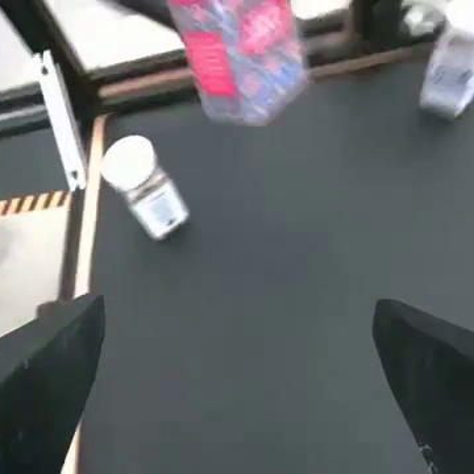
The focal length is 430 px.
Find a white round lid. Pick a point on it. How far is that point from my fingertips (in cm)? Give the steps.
Where the fingertips would meet: pixel (246, 311), depth ≈ 10.9 cm
White round lid: pixel (129, 162), depth ≈ 36.8 cm
Ahead = object depth - fingertip depth = 36.8 - 10.9 = 25.9 cm
Right of the fingertips ≈ -7.5 cm
Down from the fingertips ≈ -8.4 cm
Straight-line distance = √(ahead² + right² + down²) = √(25.9² + (-7.5)² + (-8.4)²) = 28.2 cm
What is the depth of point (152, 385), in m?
0.38
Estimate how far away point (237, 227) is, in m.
0.43
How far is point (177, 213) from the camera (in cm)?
42.2
